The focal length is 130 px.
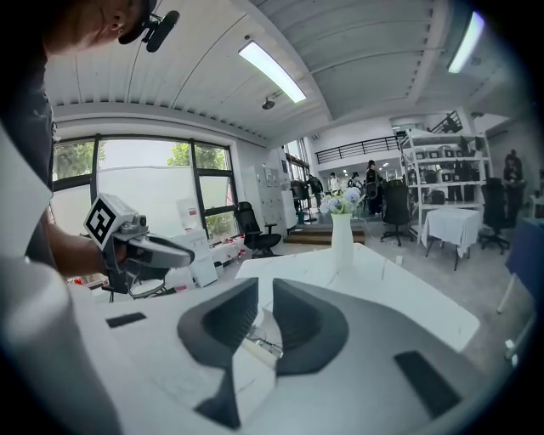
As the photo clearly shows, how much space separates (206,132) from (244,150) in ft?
3.332

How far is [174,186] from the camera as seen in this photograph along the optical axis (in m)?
1.972

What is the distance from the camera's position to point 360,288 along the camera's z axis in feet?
1.085

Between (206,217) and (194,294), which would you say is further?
(206,217)

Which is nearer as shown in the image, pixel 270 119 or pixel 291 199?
pixel 270 119

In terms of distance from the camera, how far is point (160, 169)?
69.11 inches

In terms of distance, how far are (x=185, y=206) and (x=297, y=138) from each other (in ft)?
9.929

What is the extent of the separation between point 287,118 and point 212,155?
193.5 cm

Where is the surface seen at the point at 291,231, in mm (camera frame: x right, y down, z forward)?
(697, 409, 3409)

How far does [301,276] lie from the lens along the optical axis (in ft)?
1.611

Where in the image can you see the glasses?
(260, 345)

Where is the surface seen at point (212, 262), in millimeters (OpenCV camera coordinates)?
(-827, 709, 1836)

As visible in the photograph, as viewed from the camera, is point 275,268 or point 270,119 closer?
point 275,268

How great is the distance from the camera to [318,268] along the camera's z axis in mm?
516

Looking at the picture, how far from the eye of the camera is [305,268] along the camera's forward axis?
541mm

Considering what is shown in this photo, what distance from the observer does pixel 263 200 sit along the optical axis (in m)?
2.700

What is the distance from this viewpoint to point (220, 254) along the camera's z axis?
2167 millimetres

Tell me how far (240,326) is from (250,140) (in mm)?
3508
